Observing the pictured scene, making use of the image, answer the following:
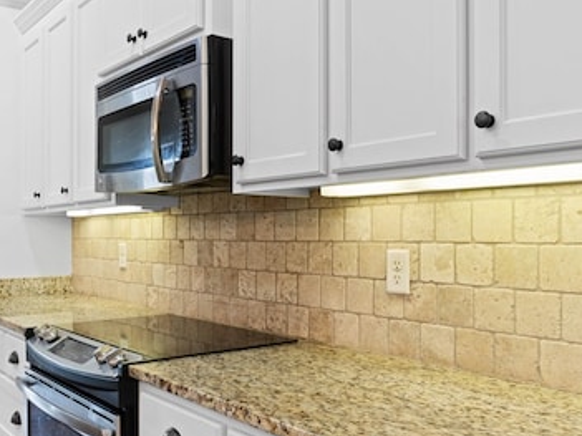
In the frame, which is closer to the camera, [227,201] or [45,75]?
[227,201]

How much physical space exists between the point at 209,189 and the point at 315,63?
825mm

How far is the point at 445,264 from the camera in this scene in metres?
1.62

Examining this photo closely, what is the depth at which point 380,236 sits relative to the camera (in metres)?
1.78

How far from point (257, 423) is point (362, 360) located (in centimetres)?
57

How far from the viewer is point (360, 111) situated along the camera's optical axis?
55.8 inches

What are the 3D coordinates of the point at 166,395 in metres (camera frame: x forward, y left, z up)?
(1.45, 0.29, -0.42)

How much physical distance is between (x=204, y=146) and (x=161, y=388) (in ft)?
2.27

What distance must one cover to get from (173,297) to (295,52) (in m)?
1.36

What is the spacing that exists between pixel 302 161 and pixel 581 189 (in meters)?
0.60

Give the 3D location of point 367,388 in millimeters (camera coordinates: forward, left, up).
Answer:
(1387, -164, -373)

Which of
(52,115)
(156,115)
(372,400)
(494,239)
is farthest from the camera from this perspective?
(52,115)

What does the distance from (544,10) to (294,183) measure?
0.68m

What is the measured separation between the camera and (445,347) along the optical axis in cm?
161

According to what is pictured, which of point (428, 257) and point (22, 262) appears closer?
point (428, 257)

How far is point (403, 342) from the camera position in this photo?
1702 millimetres

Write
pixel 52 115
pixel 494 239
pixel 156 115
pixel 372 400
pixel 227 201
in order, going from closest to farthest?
pixel 372 400 → pixel 494 239 → pixel 156 115 → pixel 227 201 → pixel 52 115

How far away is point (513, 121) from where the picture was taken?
1.16 meters

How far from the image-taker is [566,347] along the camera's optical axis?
54.7 inches

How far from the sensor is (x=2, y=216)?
10.6ft

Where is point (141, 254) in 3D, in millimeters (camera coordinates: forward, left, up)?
(2829, 681, -166)

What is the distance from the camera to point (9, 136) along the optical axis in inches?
129
